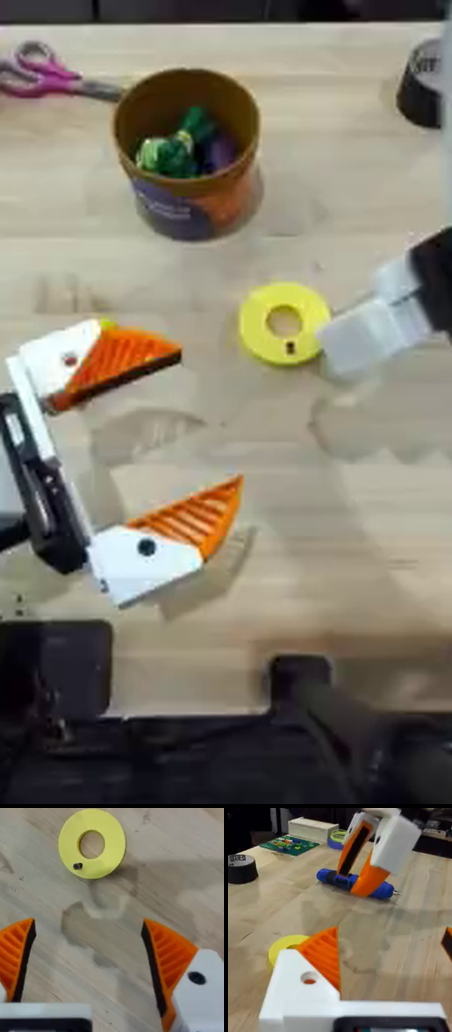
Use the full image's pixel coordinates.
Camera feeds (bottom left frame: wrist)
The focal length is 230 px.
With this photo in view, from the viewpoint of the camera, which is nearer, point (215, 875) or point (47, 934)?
point (215, 875)

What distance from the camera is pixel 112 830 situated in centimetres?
29.0

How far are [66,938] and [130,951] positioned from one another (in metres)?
0.096

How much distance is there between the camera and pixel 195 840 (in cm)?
30.4

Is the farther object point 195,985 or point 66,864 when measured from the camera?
point 66,864

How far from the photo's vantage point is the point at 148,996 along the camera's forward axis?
1.148 feet

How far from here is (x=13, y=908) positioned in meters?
0.330

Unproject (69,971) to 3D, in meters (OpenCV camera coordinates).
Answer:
(-0.066, 0.080, 0.347)

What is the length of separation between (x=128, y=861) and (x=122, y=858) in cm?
1.0

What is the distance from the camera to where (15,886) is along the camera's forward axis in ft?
1.061

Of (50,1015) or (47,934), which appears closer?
(50,1015)

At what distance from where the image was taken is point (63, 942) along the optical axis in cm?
33.8

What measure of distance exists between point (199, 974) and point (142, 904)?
6.78 inches

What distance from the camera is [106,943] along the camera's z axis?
0.336m

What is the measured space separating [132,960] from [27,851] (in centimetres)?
21.9

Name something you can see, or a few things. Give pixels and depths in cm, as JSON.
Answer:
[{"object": "small dark screw", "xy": [77, 866], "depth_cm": 29.2}]

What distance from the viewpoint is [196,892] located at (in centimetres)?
31.7

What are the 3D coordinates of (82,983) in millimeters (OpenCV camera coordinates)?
(-46, 98, 350)
